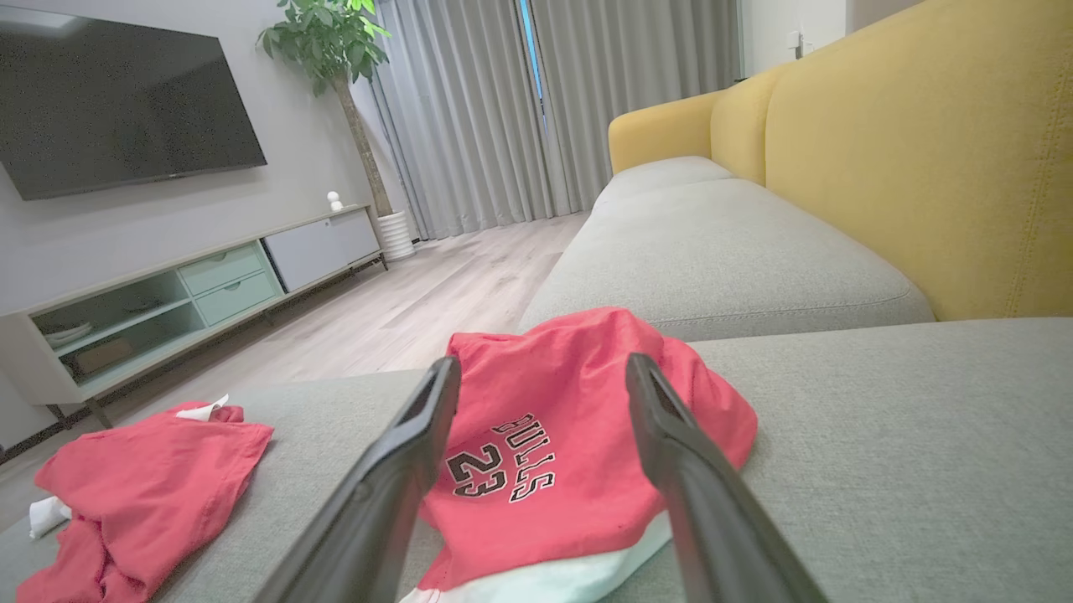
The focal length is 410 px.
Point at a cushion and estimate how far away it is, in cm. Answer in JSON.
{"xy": [702, 254], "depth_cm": 65.6}
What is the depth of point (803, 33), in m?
1.663
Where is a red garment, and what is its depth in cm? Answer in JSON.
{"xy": [541, 497], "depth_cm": 21.6}
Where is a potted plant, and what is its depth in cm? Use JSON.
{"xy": [325, 34], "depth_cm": 267.3}
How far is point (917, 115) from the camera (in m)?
0.521
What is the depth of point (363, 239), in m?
2.853
